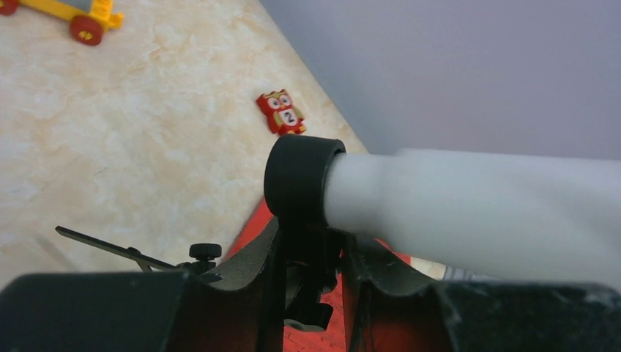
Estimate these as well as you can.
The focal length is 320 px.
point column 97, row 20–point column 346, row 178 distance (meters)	0.351
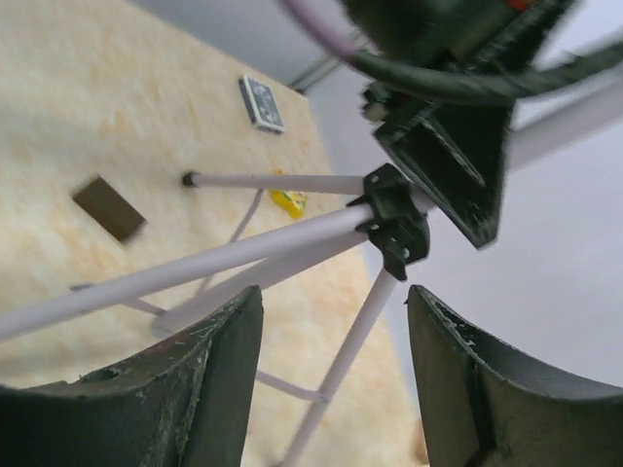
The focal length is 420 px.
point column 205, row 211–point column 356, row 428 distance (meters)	0.347
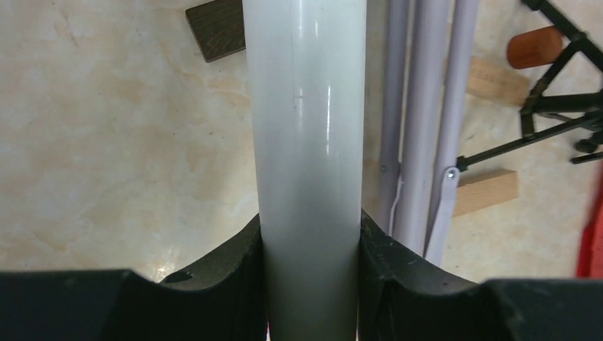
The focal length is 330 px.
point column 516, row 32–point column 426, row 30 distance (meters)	0.171
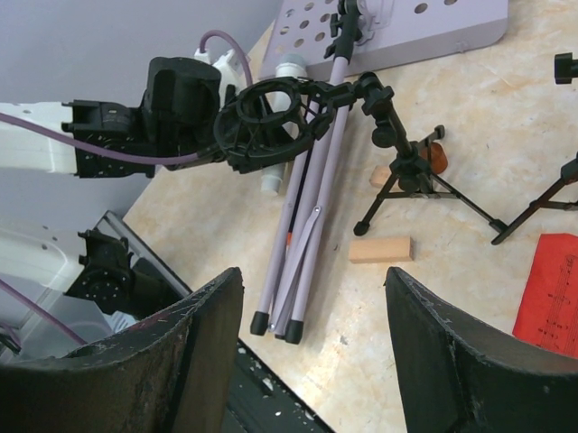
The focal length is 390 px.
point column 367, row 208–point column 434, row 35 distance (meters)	0.258
